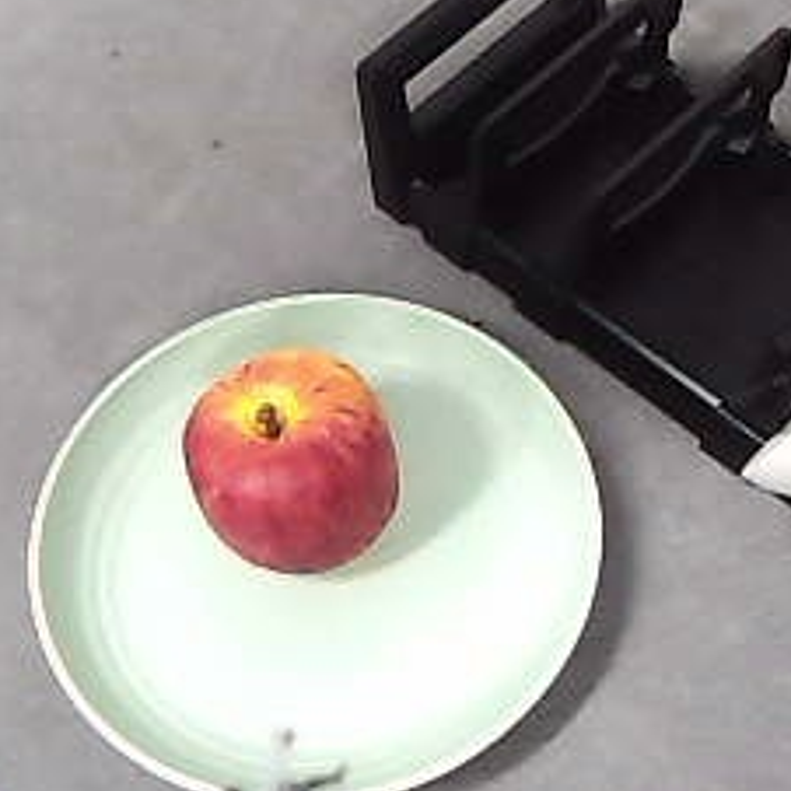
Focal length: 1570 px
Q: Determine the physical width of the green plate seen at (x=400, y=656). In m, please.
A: about 0.200 metres
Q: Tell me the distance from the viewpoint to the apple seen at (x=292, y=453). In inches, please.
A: about 19.9 inches
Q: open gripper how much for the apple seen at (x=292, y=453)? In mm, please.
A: about 67 millimetres
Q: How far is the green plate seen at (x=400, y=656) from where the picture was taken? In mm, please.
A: about 545 millimetres
